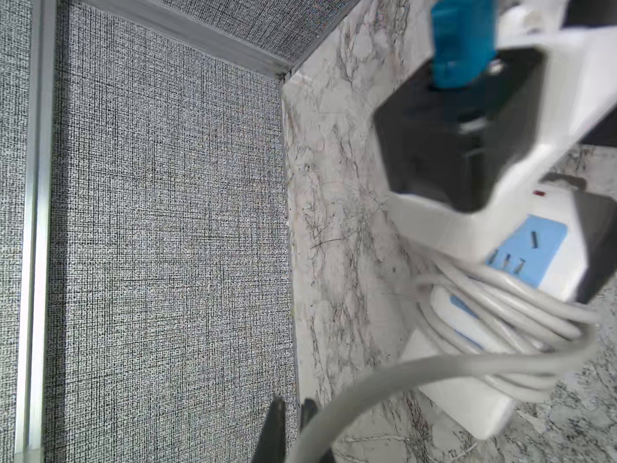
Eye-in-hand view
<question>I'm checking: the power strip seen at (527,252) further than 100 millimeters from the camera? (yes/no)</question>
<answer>yes</answer>
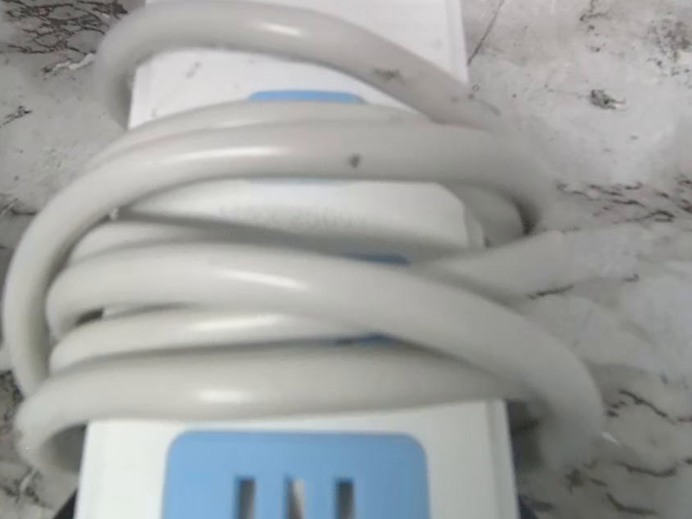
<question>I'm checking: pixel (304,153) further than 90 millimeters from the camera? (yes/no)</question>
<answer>no</answer>
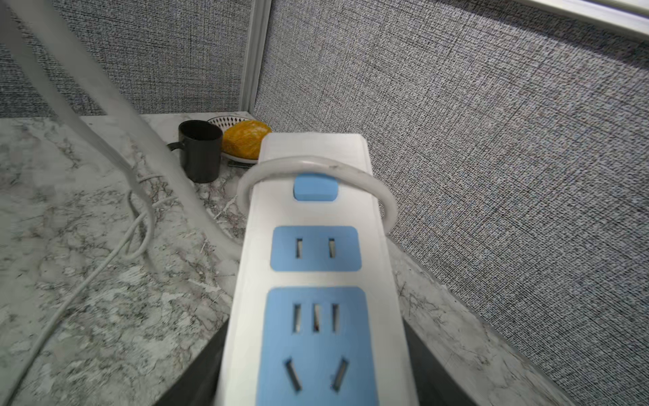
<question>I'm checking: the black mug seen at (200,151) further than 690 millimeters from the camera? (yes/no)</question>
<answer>no</answer>
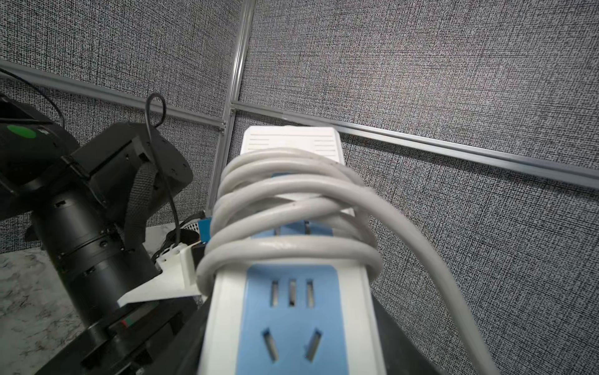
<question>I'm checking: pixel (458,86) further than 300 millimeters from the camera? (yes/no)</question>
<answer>yes</answer>
